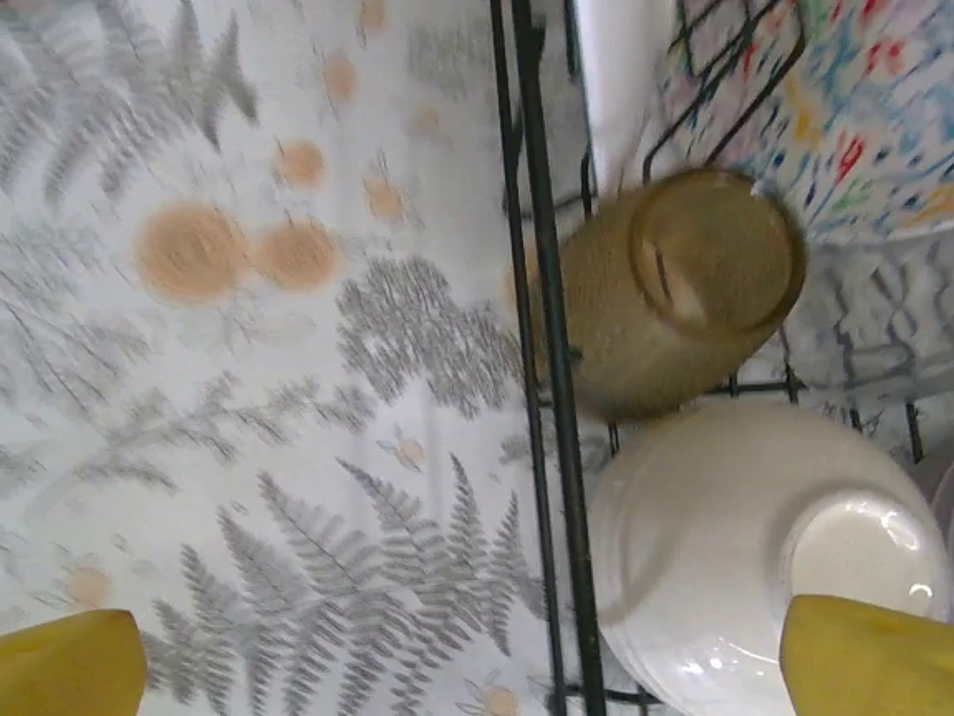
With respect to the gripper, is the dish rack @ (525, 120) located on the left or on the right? Right.
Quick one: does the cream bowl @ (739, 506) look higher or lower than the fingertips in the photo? Higher.
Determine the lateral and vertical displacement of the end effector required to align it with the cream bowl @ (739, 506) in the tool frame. 8.2 cm right, 3.6 cm down.
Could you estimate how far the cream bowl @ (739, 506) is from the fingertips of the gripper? Around 12.1 cm.
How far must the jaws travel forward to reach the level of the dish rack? Around 10.0 cm.
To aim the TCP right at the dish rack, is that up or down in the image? Up.
